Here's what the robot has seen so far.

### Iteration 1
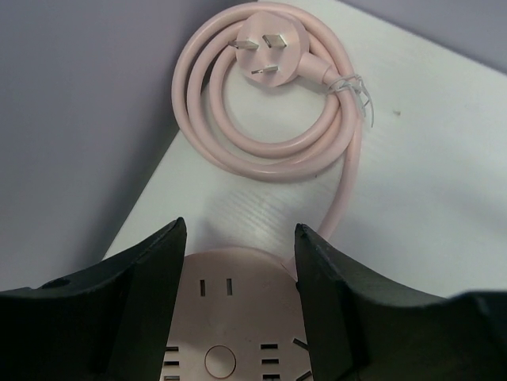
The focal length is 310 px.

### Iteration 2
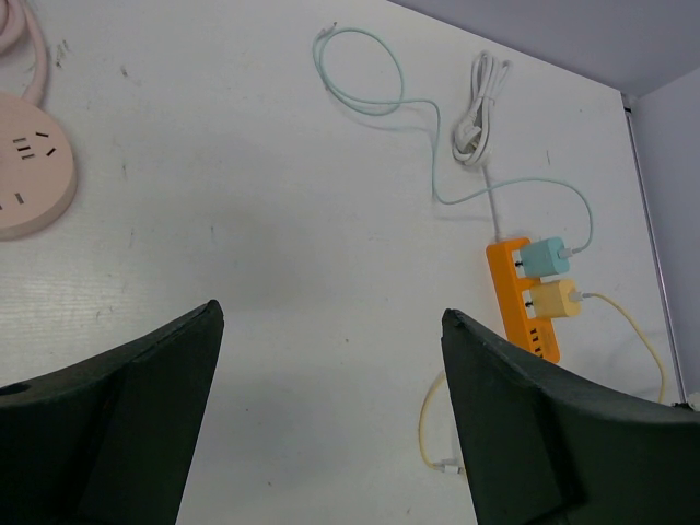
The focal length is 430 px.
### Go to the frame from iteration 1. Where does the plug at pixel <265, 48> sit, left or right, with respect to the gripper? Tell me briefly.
Right!

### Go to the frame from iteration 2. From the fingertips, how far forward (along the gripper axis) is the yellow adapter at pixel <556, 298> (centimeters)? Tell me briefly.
20.2 cm from the fingertips.

